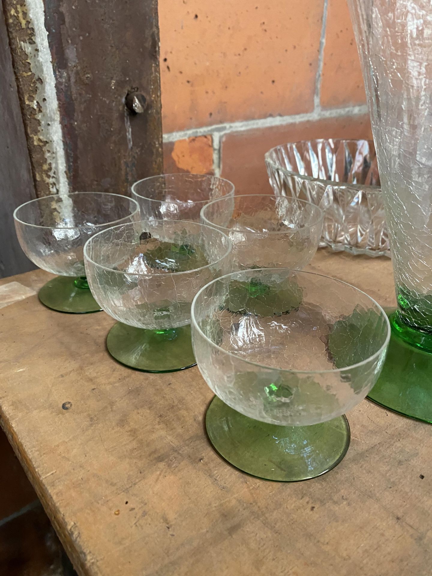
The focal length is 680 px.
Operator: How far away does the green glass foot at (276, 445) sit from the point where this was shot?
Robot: 328 mm.
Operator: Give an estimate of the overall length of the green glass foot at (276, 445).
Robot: 67 mm.
